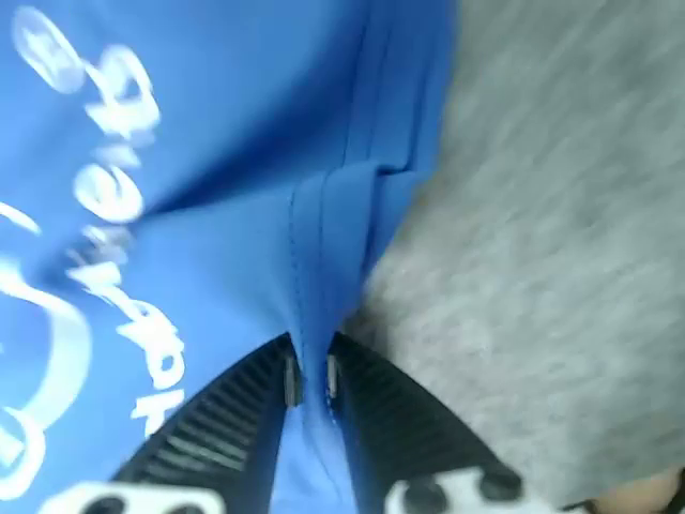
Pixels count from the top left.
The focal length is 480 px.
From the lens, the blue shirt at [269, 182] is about 5.2 inches away.
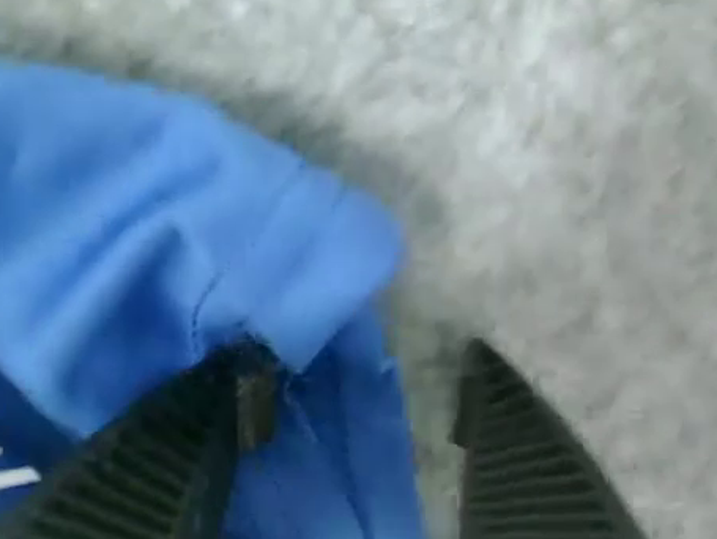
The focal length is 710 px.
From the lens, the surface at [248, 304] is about 4.4 inches away.
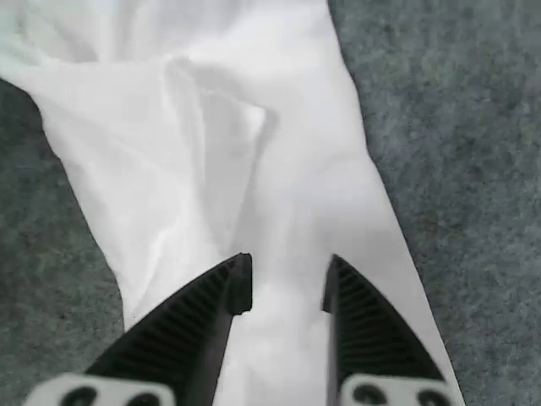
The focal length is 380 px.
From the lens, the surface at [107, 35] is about 5.8 inches away.
